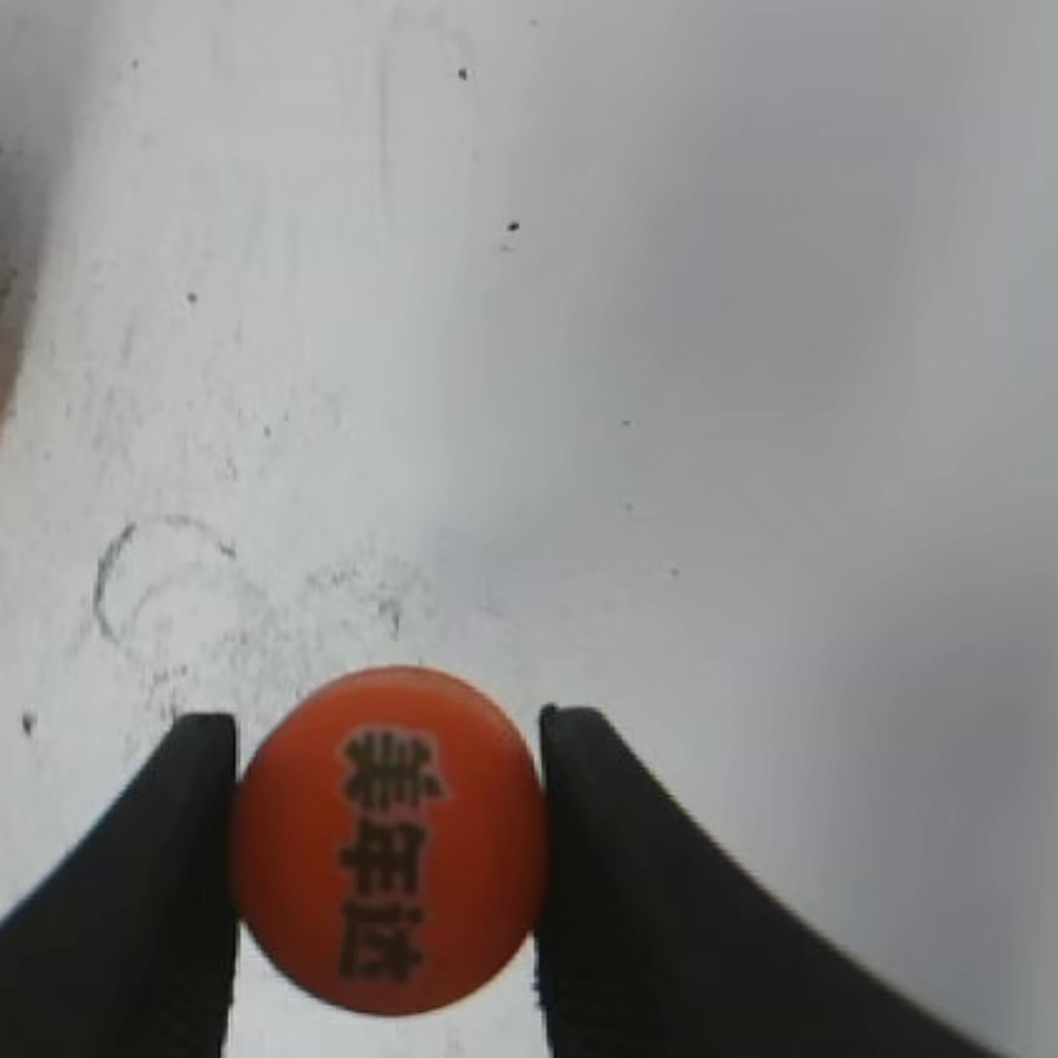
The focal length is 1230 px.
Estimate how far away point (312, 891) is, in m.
0.11
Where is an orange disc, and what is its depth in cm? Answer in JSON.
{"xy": [389, 841], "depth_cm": 10.8}
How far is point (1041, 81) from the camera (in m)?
0.21
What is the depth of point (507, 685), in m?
0.23
